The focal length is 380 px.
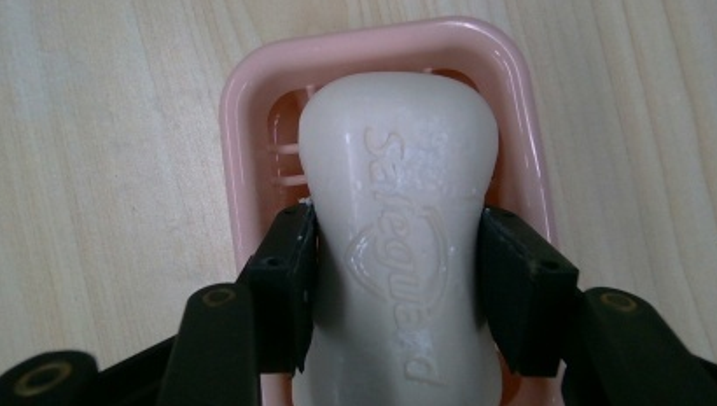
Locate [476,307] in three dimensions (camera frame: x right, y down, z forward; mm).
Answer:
(24, 22, 79)

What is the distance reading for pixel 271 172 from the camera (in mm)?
109

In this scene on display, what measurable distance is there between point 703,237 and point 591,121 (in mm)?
56

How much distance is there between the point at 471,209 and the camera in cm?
7.7

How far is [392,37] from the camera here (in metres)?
0.102

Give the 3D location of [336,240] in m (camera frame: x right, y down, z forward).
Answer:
(-0.004, 0.008, 0.076)

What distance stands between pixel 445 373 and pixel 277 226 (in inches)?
1.75

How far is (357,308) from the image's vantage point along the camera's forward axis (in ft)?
0.236

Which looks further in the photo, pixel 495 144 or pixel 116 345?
pixel 116 345

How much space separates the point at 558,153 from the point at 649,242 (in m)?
0.045

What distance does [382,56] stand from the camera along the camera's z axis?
103 millimetres

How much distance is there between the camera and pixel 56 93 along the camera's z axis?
13.7 cm

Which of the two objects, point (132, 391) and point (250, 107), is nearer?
point (132, 391)

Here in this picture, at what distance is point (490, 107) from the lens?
0.107 metres

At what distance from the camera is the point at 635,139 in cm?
13.4

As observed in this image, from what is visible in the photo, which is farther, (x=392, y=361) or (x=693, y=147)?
(x=693, y=147)
